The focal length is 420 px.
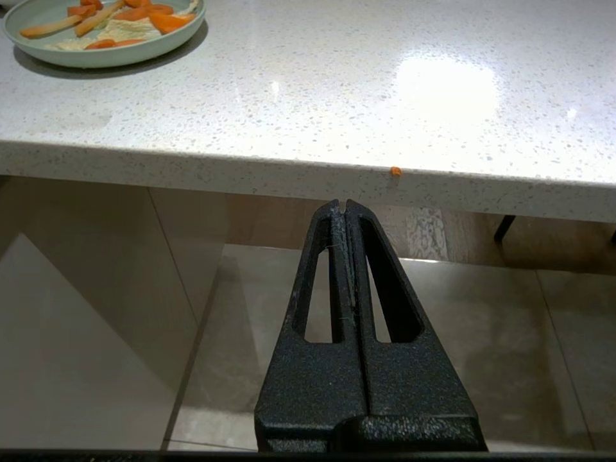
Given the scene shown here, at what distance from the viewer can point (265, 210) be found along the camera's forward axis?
4.973ft

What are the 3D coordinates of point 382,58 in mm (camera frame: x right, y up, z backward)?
(75, 173, -419)

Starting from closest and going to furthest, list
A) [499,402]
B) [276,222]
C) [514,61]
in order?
[514,61] → [499,402] → [276,222]

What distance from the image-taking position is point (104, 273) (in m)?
0.581

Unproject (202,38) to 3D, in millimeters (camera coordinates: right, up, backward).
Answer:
(-113, 205, -445)

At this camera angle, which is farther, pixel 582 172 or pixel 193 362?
pixel 193 362

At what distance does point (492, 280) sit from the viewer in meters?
1.295

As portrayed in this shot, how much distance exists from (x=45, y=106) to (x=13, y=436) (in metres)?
0.342

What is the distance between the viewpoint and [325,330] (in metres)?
1.136

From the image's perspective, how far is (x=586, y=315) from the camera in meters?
1.214

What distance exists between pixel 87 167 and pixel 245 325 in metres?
0.913

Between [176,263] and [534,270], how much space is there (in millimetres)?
1105

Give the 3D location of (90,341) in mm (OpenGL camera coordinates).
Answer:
(-296, -151, -562)

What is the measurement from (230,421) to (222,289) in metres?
0.397

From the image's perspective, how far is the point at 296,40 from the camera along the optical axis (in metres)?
0.445

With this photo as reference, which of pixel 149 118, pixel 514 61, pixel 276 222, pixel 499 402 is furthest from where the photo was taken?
pixel 276 222

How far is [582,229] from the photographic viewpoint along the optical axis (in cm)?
144.5

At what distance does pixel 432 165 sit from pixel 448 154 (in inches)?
0.77

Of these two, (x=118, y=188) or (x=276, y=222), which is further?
(x=276, y=222)

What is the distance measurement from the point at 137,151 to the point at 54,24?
0.783ft

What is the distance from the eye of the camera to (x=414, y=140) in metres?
0.321

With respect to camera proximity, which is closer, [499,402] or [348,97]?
[348,97]

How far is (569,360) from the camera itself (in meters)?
1.113
